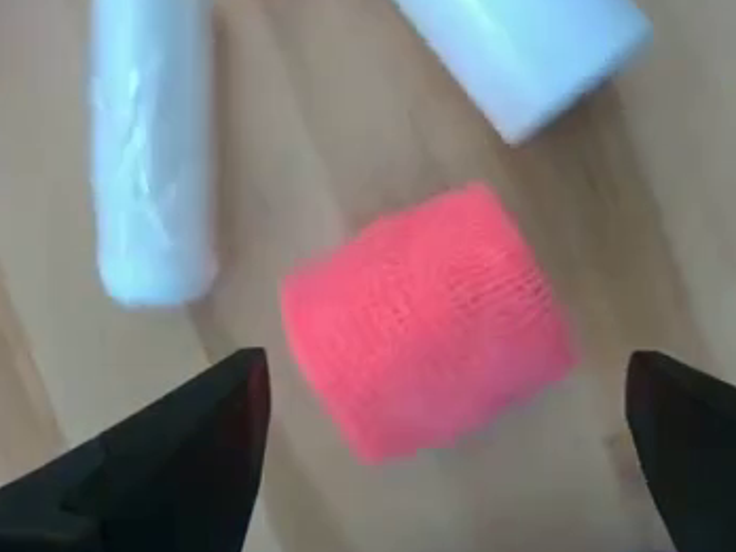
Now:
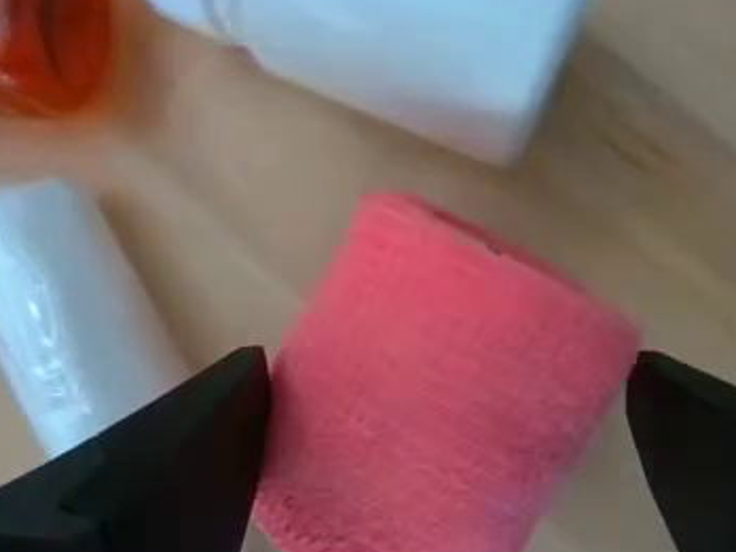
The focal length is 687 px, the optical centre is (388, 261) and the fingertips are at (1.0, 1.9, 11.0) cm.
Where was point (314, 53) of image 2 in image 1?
[430, 3]
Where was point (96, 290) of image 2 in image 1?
[184, 88]
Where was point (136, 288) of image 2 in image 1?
[209, 107]
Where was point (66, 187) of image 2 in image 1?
out of view
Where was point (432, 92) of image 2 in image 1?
[495, 73]
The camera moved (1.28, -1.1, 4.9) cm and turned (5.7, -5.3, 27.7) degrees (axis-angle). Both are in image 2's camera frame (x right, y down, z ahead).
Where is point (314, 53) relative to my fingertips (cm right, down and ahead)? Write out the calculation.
Match in image 1: (430, 3)
Lens distortion: small
Corrected for the turn = (430, 3) rotated by (-5.7, 5.3, -27.7) degrees = (384, 70)
Disparity in x = 384 - 314 = 70 px
Pixels from centre = 384 - 388 = -4 px
Depth = (focal length * move right - pixels from centre * move ahead) / disparity = (687 * 1.28 - (-4) * 4.9) / 70 = (879.36 - (-19.6)) / 70 = 898.96 / 70 = 12.8 cm
Right of the camera = (x - centre x) * depth / focal length = (314 - 388) * 12.8 / 687 = -1.4 cm
Down from the camera = (y - centre y) * depth / focal length = (53 - 261) * 12.8 / 687 = -3.9 cm
From the fingertips = (right, down, depth) - fingertips = (-1.4, -3.9, 12.8) - (1.0, 1.9, 11.0) = (-2.4, -5.8, 1.8) cm
Between the fingers? no
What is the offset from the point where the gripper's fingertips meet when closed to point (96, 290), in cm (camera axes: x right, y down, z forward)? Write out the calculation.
Match in image 1: (184, 88)
Lens distortion: small
Corrected for the turn = (184, 88) rotated by (-5.7, 5.3, -27.7) degrees = (213, 255)
Disparity in x = 213 - 96 = 117 px
Pixels from centre = 213 - 388 = -175 px
Depth = (focal length * move right - pixels from centre * move ahead) / disparity = (687 * 1.28 - (-175) * 4.9) / 117 = (879.36 - (-857.5)) / 117 = 1736.86 / 117 = 14.8 cm
Right of the camera = (x - centre x) * depth / focal length = (96 - 388) * 14.8 / 687 = -6.3 cm
Down from the camera = (y - centre y) * depth / focal length = (290 - 261) * 14.8 / 687 = 0.6 cm
From the fingertips = (right, down, depth) - fingertips = (-6.3, 0.6, 14.8) - (1.0, 1.9, 11.0) = (-7.3, -1.3, 3.8) cm
Between the fingers? no
